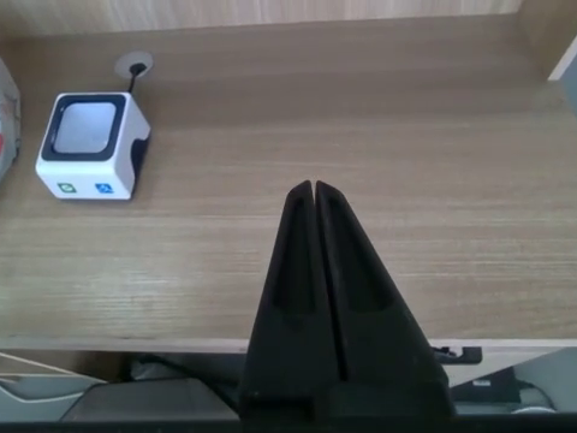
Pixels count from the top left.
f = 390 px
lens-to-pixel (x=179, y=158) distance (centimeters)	45.8
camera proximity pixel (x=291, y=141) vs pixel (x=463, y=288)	pixel (x=463, y=288)
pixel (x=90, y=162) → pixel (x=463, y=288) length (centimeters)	39.6
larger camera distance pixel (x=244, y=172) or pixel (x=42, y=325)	pixel (x=244, y=172)
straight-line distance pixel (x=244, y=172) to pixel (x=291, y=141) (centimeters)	7.0
